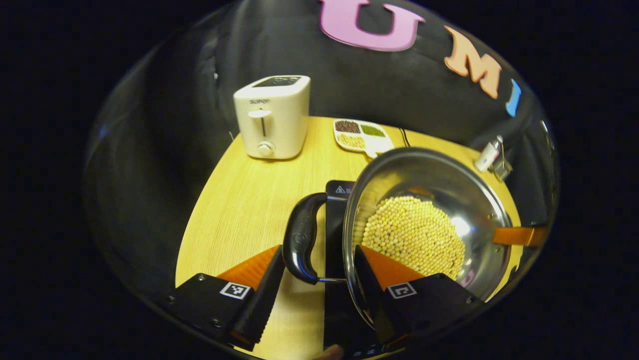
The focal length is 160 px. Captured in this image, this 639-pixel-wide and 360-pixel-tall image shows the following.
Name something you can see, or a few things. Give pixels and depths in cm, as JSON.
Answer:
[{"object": "white toaster", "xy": [272, 117], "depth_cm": 22.5}, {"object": "steel pot", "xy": [449, 187], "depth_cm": 18.9}, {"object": "black induction cooktop", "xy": [335, 220], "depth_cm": 19.1}]

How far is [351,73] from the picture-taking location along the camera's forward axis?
346mm

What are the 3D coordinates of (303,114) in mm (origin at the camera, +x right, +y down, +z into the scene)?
(-31, -152, 288)

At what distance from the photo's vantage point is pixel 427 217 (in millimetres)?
189

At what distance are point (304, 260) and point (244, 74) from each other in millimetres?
524

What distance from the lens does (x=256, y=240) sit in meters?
0.196

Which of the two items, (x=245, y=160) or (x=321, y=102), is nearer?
(x=245, y=160)

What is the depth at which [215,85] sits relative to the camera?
0.318 metres

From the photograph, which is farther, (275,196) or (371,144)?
(371,144)

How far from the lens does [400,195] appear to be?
0.683 feet

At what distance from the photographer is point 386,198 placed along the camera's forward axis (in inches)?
7.99

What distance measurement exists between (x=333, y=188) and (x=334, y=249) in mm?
96

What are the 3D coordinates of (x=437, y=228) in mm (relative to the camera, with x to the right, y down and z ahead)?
(172, 76, 177)

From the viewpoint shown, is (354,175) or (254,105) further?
(354,175)

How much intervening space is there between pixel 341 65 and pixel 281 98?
287 mm

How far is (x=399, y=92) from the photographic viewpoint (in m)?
0.370

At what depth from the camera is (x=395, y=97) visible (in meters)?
0.387

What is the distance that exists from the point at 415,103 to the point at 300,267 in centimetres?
56.2
